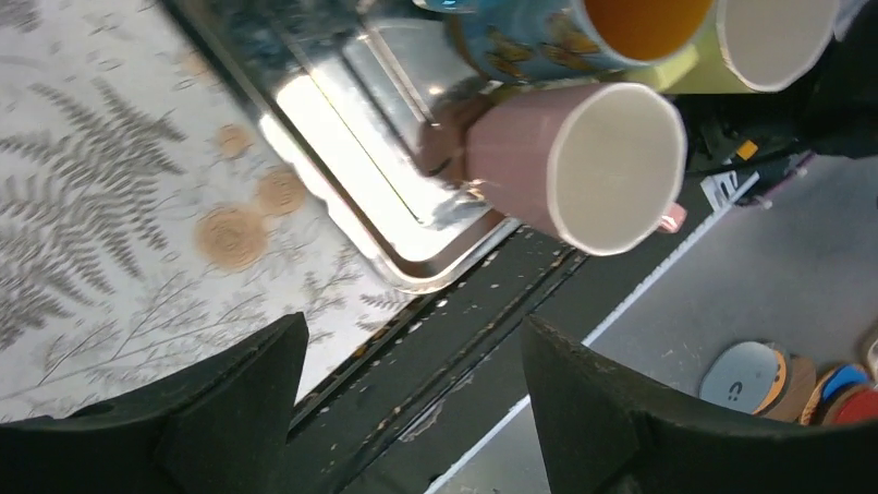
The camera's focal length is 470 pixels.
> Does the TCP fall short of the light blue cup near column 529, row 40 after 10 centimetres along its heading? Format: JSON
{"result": true}
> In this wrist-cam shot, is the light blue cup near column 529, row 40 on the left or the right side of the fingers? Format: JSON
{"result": "right"}
